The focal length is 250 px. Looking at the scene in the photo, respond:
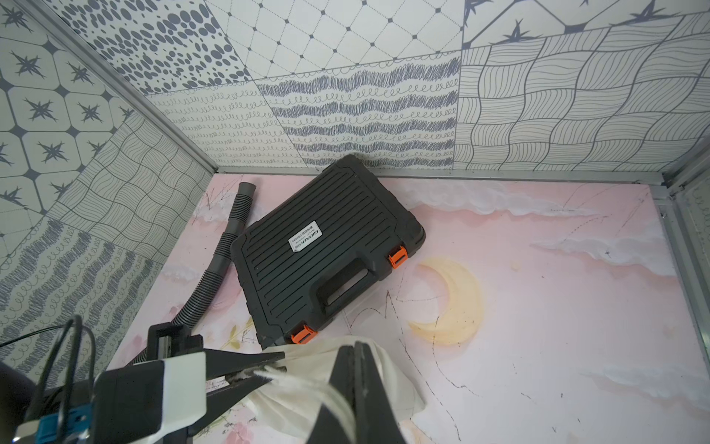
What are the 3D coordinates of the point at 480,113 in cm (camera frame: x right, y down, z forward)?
(24.2, -18.1, 46.8)

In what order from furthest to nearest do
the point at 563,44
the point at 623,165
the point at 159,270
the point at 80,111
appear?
the point at 159,270, the point at 80,111, the point at 623,165, the point at 563,44

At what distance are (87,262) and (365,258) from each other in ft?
2.269

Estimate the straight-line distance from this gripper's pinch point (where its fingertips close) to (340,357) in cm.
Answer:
1.4

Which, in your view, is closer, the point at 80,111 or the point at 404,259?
the point at 404,259

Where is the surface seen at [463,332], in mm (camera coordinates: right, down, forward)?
(197, 190, 435)

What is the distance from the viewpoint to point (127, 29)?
508mm

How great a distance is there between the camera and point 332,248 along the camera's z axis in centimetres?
49.9

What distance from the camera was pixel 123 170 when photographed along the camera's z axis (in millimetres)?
667

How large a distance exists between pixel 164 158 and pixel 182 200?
13.2cm

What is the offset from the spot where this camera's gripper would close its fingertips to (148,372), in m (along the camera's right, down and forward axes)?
(-0.106, 0.025, 0.034)

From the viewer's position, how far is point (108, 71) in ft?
2.008

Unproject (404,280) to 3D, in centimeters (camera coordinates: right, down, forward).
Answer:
(10.8, 12.1, 50.7)

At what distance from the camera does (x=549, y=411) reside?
1.182 ft

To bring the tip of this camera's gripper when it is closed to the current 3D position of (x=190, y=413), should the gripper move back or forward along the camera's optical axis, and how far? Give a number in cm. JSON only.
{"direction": "forward", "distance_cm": 3.4}

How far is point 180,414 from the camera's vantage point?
0.418 ft

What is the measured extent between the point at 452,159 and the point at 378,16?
32.5 cm

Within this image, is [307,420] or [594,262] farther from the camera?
[594,262]

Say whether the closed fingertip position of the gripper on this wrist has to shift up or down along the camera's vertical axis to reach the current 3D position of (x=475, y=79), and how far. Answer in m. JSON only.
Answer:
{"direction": "up", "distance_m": 0.265}

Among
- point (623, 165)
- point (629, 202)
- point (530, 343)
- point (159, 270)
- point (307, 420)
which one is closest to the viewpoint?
point (307, 420)

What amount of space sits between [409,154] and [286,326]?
1.453 ft

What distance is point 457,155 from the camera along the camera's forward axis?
57.0 centimetres

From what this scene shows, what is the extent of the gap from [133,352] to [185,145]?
0.559 m

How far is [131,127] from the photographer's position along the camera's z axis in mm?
679

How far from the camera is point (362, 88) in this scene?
482 mm

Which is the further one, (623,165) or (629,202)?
(623,165)

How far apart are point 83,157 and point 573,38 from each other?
3.232 feet
